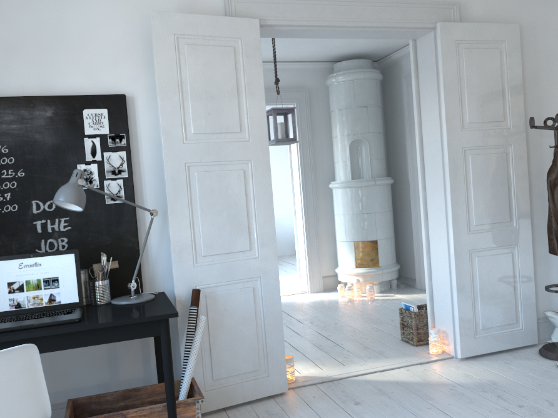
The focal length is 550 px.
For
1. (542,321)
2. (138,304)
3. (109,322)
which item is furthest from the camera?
(542,321)

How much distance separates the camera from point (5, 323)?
2.52 metres

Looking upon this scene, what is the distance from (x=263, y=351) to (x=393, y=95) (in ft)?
14.4

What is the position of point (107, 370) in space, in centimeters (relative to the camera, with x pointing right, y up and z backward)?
(-100, -94, -323)

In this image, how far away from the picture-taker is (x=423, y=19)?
3797mm

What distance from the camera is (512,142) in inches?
156

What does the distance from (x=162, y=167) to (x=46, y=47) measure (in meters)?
0.91

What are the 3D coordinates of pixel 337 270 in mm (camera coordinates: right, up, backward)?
(702, -744, -6649)

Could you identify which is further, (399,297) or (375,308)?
(399,297)

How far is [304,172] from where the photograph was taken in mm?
6751

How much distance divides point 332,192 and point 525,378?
3650mm

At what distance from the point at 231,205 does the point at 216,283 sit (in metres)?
0.48

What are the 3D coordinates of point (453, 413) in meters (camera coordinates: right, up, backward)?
(0.95, -1.12, -3.01)

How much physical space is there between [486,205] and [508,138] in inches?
20.1

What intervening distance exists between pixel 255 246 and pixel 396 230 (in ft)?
13.2

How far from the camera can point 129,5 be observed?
325 centimetres

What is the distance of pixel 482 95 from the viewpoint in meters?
3.89

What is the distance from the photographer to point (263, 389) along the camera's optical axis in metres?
3.41

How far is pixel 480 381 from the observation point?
3458mm

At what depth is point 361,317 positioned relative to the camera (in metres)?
5.36

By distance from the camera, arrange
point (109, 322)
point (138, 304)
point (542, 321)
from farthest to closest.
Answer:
point (542, 321) > point (138, 304) > point (109, 322)

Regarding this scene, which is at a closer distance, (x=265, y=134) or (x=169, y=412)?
(x=169, y=412)

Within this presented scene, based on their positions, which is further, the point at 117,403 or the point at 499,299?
the point at 499,299
